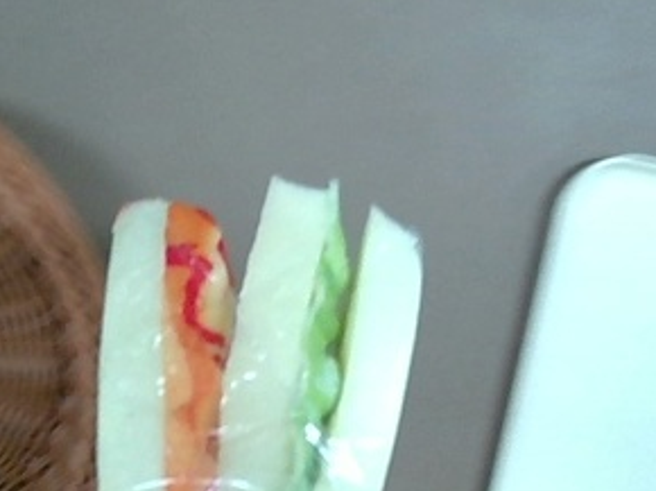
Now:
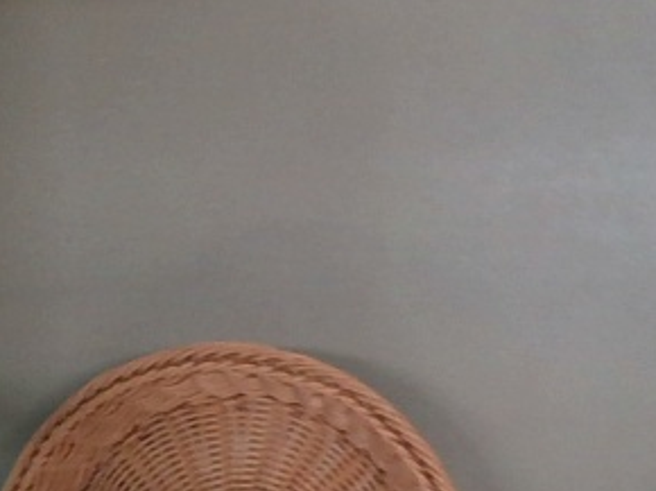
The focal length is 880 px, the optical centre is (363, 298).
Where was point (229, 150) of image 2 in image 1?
out of view
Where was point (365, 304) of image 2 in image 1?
[40, 44]
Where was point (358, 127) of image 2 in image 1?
out of view
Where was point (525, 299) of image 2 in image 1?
[249, 72]
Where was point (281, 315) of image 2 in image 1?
out of view
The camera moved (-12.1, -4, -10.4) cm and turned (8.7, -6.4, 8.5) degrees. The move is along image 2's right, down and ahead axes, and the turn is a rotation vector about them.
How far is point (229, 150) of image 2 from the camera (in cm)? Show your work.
In image 1: out of view, so can't triangulate
Depth ≈ 55.7 cm
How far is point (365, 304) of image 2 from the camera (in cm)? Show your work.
In image 1: (40, 44)
Lens distortion: small
With the camera's turn undone = (40, 44) rotated by (-8.7, 6.4, -8.5) degrees = (132, 229)
Disparity in x = 132 - 365 = -233 px
Pixels from centre = 132 - 363 = -231 px
Depth = (focal length · move right - pixels from centre · move ahead) / disparity = (880 · (-12.1) - (-231) · (-10.4)) / (-233) = (-10648 - 2402.4) / (-233) = -13050.4 / (-233) = 56.0 cm
